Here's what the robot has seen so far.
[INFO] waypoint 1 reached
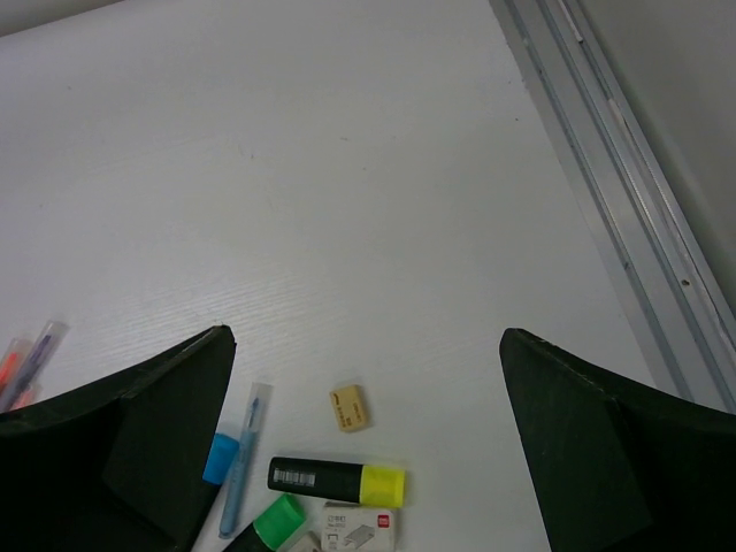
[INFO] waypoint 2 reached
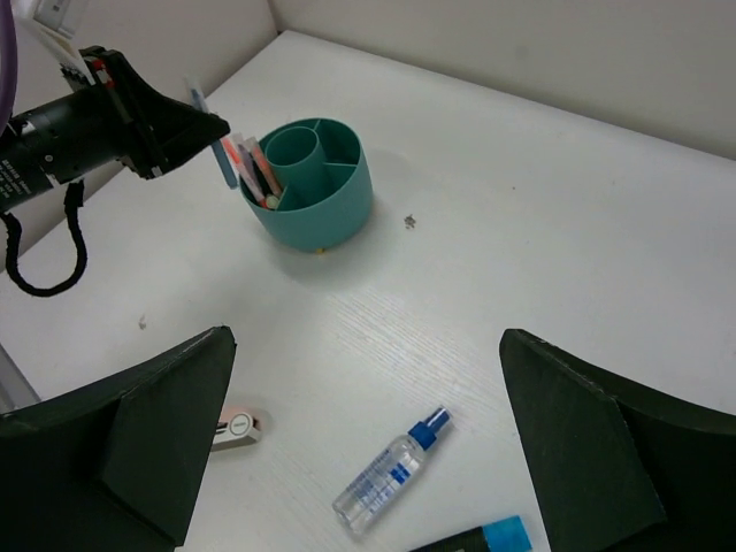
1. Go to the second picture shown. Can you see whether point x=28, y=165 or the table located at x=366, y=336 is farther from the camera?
the table located at x=366, y=336
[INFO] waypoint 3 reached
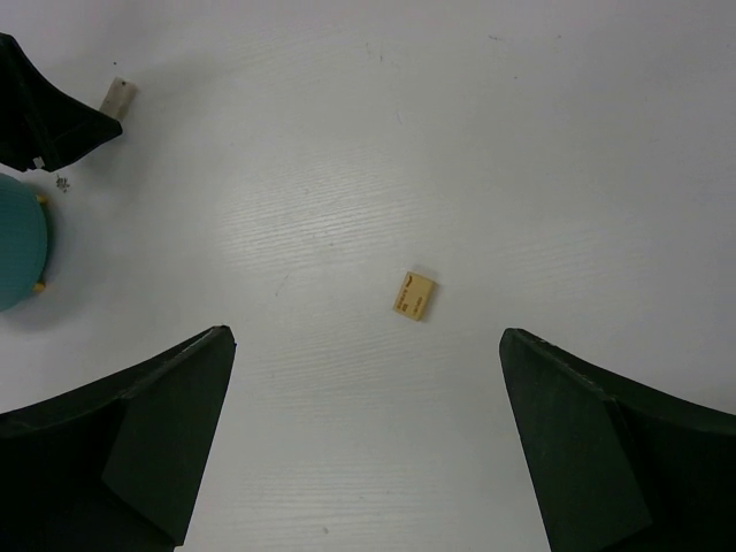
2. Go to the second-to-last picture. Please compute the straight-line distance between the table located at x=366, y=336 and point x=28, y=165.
13.0 inches
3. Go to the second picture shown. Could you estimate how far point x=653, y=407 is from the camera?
3.1 inches
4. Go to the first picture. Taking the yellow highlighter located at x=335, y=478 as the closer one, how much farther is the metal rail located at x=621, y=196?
2.6 inches
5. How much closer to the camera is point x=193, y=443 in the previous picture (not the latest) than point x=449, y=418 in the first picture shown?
9.4 inches
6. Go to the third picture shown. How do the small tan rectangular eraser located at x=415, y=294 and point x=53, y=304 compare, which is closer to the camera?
the small tan rectangular eraser located at x=415, y=294
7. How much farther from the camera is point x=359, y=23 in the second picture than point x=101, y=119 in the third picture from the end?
11.4 inches
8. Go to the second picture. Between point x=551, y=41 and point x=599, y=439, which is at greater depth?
point x=551, y=41
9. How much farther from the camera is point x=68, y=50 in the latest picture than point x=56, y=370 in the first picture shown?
2.9 inches
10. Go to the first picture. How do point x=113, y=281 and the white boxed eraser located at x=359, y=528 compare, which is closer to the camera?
the white boxed eraser located at x=359, y=528
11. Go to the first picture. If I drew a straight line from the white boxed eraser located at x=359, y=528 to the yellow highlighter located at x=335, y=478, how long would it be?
1.5 inches
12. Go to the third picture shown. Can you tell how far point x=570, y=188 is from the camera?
12.6 inches
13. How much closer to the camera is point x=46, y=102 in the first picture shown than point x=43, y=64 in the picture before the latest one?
6.3 inches
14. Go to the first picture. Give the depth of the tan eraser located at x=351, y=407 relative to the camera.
13.9 inches
